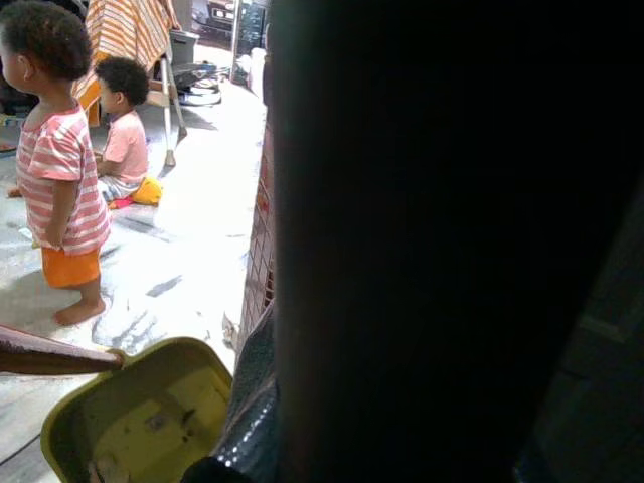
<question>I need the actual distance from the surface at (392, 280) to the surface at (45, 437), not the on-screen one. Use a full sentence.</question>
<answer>A string stretched from the surface at (392, 280) to the surface at (45, 437) would measure 75.8 centimeters.</answer>
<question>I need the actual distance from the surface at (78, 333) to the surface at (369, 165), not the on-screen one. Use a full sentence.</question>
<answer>A string stretched from the surface at (78, 333) to the surface at (369, 165) would measure 132.7 centimeters.</answer>
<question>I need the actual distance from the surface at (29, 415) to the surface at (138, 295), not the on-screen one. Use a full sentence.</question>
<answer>A string stretched from the surface at (29, 415) to the surface at (138, 295) would measure 45.9 centimeters.</answer>
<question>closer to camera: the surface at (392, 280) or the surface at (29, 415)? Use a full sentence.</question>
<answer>The surface at (392, 280) and the surface at (29, 415) differ in depth, and the closer of them is the surface at (392, 280).</answer>
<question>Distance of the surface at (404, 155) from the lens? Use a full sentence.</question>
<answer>Relative to the camera, the surface at (404, 155) sits at a depth of 5.1 centimeters.</answer>
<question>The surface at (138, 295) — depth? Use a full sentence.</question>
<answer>From the viewpoint of this photo, the surface at (138, 295) is 133.0 centimeters away.</answer>
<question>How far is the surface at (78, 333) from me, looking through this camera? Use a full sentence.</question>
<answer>The surface at (78, 333) is at a depth of 114.9 centimeters.</answer>
